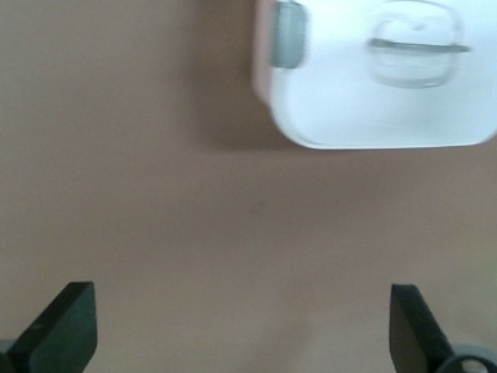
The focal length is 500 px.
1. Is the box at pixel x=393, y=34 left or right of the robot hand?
Right
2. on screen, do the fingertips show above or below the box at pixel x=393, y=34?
Below
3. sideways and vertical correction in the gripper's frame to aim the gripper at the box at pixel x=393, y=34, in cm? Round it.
Right 14 cm, up 13 cm
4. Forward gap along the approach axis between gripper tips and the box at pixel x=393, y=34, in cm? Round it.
39 cm
